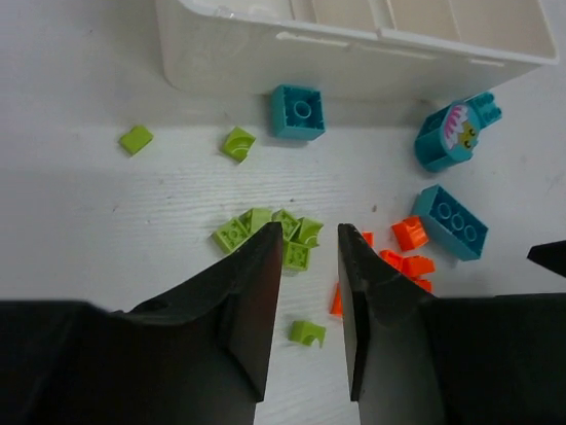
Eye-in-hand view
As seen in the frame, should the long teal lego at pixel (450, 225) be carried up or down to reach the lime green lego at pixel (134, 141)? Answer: up
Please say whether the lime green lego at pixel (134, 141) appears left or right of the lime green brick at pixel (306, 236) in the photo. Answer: left
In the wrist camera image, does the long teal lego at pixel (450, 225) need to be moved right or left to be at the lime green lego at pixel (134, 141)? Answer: left
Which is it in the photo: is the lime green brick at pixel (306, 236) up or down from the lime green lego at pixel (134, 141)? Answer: down
